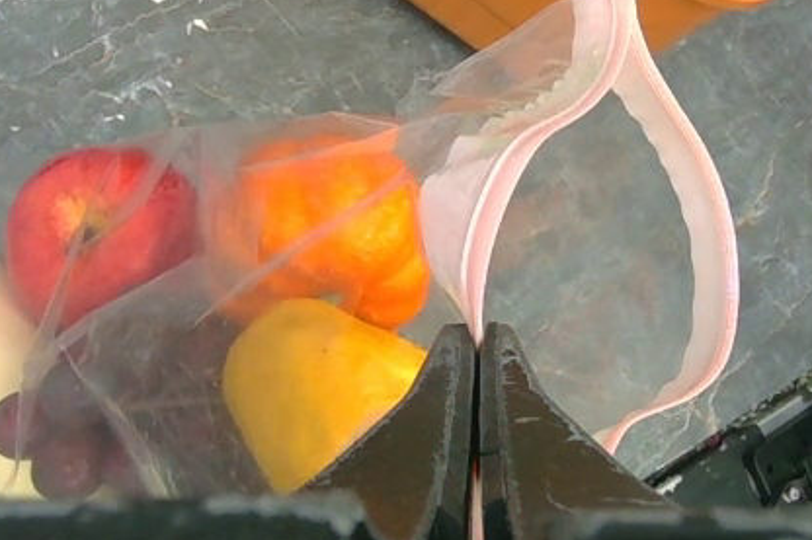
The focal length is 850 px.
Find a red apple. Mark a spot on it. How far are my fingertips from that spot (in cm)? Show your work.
Where the fingertips would meet: at (478, 346), depth ≈ 14.9 cm
Red apple: at (100, 232), depth ≈ 30.4 cm
Forward = object depth - fingertip depth = 30.4 - 14.9 = 15.5 cm
Right of the fingertips ≈ -13.9 cm
Down from the fingertips ≈ -2.1 cm
Straight-line distance = √(forward² + right² + down²) = √(15.5² + (-13.9)² + (-2.1)²) = 20.9 cm
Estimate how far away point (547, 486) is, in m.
0.08
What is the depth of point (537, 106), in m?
0.17
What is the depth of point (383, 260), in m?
0.26
